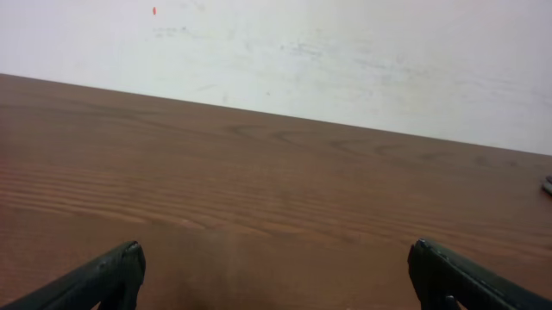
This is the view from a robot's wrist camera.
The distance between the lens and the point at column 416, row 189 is 0.46 metres.
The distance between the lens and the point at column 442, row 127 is 0.65 metres.
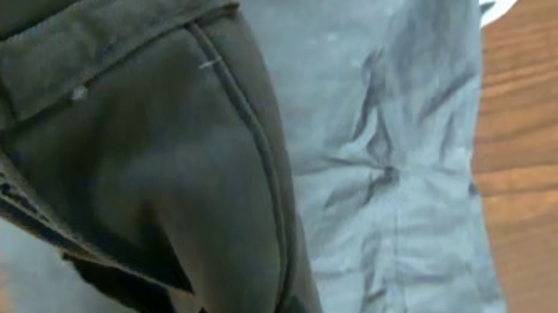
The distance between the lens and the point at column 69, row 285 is 0.30 metres.
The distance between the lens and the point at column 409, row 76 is 0.33 metres.
